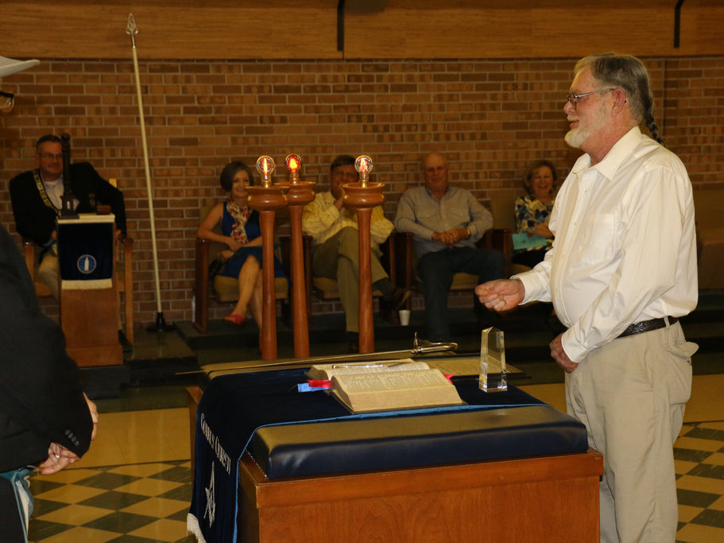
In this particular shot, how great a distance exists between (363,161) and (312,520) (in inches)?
59.8

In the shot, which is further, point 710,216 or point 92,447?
point 710,216

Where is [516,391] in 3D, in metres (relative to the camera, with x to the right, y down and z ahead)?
(0.42, 0.33, 2.47)

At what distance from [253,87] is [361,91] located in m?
0.91

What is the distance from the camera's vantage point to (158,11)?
706 cm

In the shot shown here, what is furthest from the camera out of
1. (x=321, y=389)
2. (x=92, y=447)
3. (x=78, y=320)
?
(x=78, y=320)

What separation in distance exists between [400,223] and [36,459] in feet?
17.6

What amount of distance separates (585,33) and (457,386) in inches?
241

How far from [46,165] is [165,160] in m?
1.09

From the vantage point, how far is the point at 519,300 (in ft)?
9.55

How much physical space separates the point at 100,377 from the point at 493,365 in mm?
3935

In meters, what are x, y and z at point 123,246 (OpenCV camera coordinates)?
(-1.78, -0.19, 6.77)

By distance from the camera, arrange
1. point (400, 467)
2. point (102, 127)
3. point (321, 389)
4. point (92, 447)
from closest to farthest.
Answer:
point (400, 467) < point (321, 389) < point (92, 447) < point (102, 127)

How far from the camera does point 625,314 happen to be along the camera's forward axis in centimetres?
243

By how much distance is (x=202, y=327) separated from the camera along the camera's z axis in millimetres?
6836

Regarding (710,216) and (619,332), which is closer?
(619,332)

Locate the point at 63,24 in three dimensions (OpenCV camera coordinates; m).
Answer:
(-2.28, -1.88, 6.91)

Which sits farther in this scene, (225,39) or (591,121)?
(225,39)

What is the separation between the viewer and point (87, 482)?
13.8 ft

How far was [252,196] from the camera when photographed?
3.23 m

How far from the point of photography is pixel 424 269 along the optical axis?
6687 mm

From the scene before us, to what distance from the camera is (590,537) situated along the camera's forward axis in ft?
7.09

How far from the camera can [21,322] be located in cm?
160
